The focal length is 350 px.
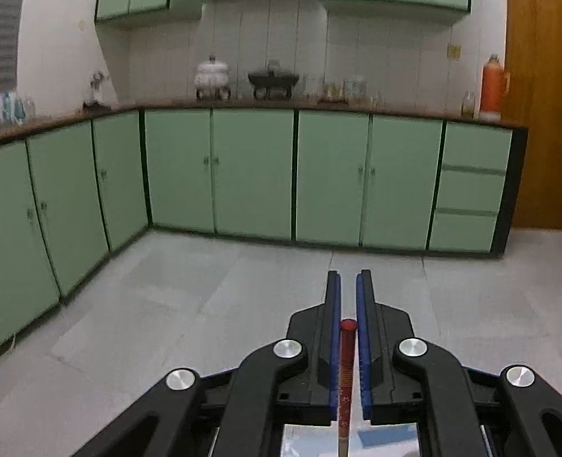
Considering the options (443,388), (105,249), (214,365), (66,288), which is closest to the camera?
(443,388)

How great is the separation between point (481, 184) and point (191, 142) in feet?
5.165

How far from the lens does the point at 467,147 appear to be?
58.70 inches

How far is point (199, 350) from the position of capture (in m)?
1.209

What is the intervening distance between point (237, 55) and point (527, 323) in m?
2.281

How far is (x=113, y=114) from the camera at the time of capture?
5.326ft

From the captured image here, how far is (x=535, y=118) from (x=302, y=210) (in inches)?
66.45

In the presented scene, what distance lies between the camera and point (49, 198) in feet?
4.077

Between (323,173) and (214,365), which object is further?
(323,173)

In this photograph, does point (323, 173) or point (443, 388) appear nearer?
point (443, 388)

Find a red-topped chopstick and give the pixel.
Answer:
[345, 395]

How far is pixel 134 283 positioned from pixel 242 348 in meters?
0.702

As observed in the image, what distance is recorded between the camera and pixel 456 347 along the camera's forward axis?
1143 mm

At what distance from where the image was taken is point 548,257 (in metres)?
1.674

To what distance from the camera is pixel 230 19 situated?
2.023 metres

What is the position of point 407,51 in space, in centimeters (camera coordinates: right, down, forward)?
(75.4, -109.5, 183.8)

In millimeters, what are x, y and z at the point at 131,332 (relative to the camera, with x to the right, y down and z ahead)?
(-617, 423, 1272)

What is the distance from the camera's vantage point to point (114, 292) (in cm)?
150.7
